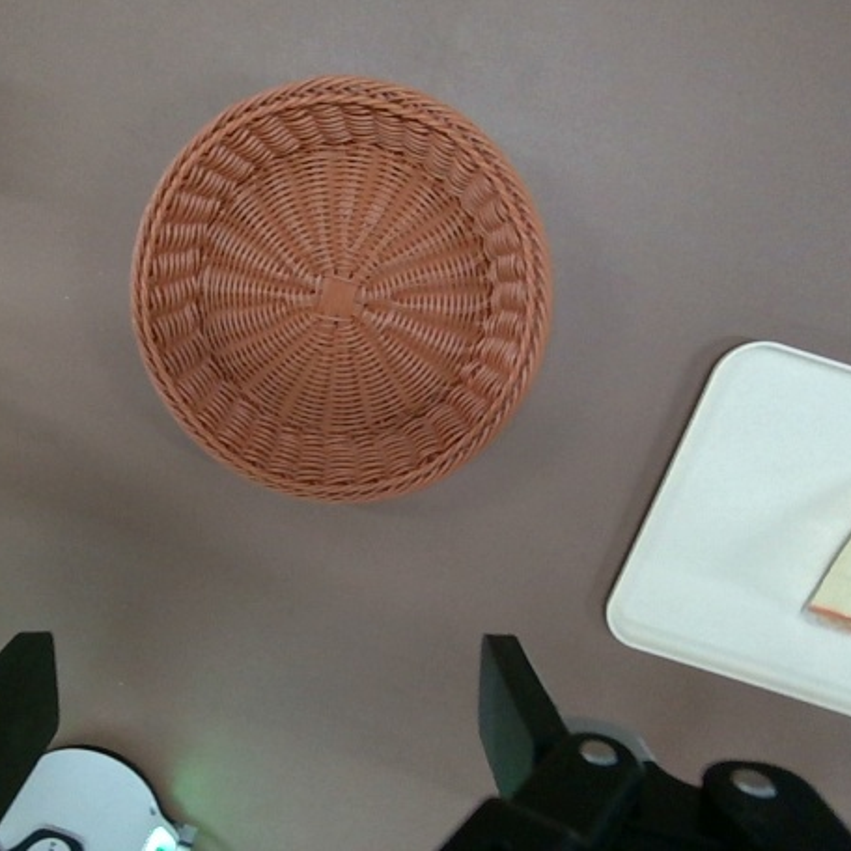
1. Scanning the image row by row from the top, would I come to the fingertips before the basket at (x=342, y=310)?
No.
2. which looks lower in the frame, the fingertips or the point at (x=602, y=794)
The point at (x=602, y=794) is lower in the frame.
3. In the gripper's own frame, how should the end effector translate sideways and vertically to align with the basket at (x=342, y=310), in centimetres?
Move 2.5 cm right and 6.4 cm up.
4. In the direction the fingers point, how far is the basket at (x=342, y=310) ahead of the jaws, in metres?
Still 0.393 m.
